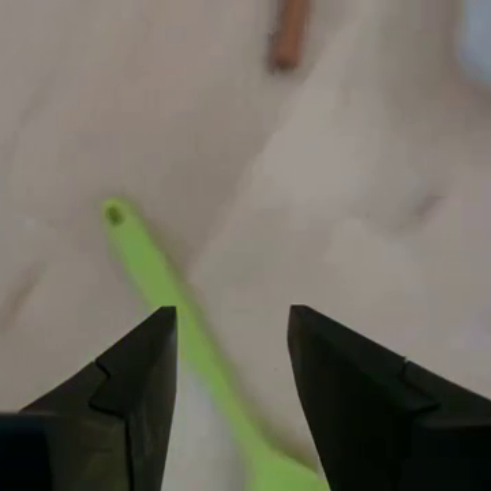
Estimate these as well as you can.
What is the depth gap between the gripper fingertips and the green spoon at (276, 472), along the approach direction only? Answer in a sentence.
The green spoon at (276, 472) lies ahead of the gripper tips, along the gripper axis, by 2.2 inches.
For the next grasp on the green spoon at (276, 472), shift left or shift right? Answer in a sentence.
The side of the gripper that the green spoon at (276, 472) is on is the right.
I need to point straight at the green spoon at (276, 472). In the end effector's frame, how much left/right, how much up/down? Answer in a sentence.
The sideways and vertical offset from the gripper's axis to the green spoon at (276, 472) is 1.1 inches right and 4.3 inches down.
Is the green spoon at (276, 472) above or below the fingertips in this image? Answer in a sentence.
The green spoon at (276, 472) appears below the fingertips in the image.
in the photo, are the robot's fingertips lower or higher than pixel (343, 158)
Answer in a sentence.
In the photo, the robot's fingertips appear lower than pixel (343, 158).
